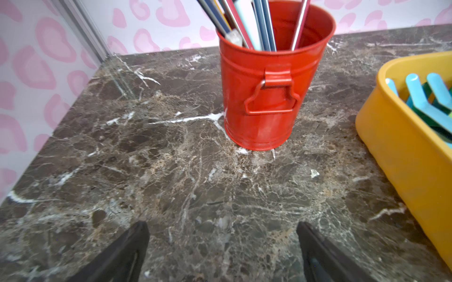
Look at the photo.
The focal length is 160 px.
Input: Please provide the x, y, z coordinates, in mm, of the red cup in a frame centered at the closed fingertips of the gripper and aligned with the camera (x right, y up, z forward).
Output: (32, 92, 19)
